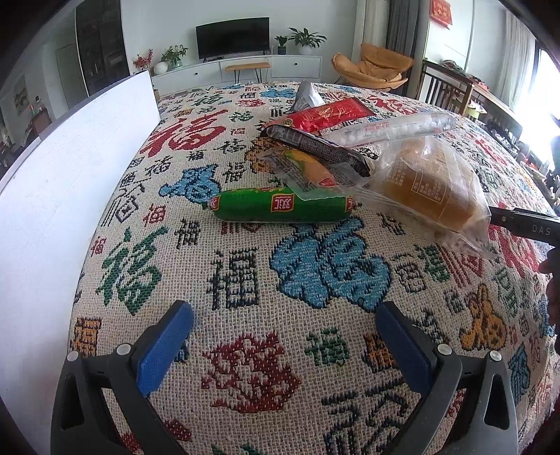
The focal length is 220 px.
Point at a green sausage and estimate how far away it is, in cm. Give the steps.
Pixel: (280, 208)
Edges: (206, 204), (356, 205)
Size in pixels = √((356 - 206)² + (205 - 204)²) = 150 px
Actual size ≈ 9.9 cm
Distance from the camera = focal length · actual size / size in pixels = 220 · 9.9 / 150 = 14.5 cm
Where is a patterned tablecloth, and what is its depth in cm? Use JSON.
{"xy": [245, 280], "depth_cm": 12.3}
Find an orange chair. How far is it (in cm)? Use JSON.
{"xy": [375, 67], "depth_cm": 148.0}
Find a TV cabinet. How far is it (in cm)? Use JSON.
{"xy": [204, 73], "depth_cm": 184.6}
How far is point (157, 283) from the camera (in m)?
0.119
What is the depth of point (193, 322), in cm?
10.6
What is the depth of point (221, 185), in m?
0.173
